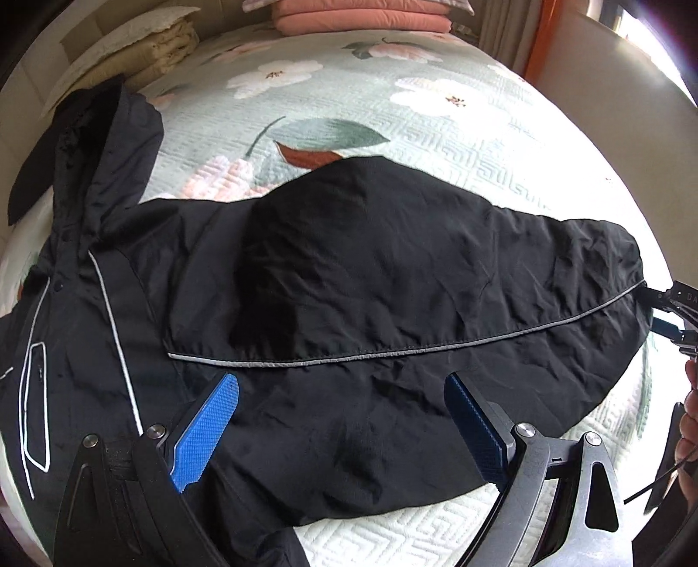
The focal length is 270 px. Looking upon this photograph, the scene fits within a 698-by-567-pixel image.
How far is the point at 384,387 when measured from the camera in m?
0.163

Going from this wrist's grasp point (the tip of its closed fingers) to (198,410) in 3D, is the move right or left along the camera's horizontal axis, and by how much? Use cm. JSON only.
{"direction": "left", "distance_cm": 5.1}

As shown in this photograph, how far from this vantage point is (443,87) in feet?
1.149

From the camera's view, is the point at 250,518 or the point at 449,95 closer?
the point at 250,518

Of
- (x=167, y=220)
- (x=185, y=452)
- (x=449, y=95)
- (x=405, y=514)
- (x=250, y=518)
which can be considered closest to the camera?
(x=185, y=452)

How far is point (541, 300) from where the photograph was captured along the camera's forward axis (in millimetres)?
186

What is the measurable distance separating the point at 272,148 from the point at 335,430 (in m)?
0.306

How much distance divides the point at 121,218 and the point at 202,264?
0.506ft

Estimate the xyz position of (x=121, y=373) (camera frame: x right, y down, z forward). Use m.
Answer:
(-0.192, 0.064, 0.165)

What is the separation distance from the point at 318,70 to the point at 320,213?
0.443m

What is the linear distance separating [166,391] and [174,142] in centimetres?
38.3

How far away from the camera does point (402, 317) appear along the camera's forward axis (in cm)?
17.2

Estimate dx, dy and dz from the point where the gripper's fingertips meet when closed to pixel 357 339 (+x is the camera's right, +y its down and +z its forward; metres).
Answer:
(0.008, -0.009, 0.036)

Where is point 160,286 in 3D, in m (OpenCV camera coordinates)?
(-0.159, -0.010, 0.194)

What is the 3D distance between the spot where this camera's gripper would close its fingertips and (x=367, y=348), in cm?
3.9

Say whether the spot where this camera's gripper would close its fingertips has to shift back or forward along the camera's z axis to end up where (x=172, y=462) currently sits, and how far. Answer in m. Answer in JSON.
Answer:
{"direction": "back", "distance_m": 0.074}

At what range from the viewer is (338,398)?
0.158 metres

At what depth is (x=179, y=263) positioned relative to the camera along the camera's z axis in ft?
0.660

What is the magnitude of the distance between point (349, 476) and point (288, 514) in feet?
0.155

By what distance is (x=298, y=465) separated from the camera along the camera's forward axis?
135 millimetres

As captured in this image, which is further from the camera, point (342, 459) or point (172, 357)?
point (172, 357)

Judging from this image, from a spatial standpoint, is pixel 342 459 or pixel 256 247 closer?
pixel 342 459

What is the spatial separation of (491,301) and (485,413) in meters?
0.128

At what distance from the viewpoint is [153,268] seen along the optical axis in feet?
0.658

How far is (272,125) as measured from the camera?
30.4cm

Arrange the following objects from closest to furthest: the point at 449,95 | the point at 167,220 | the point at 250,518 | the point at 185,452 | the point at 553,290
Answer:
the point at 185,452
the point at 250,518
the point at 553,290
the point at 167,220
the point at 449,95

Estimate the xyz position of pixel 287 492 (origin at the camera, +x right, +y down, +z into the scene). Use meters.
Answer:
(-0.034, 0.114, 0.127)
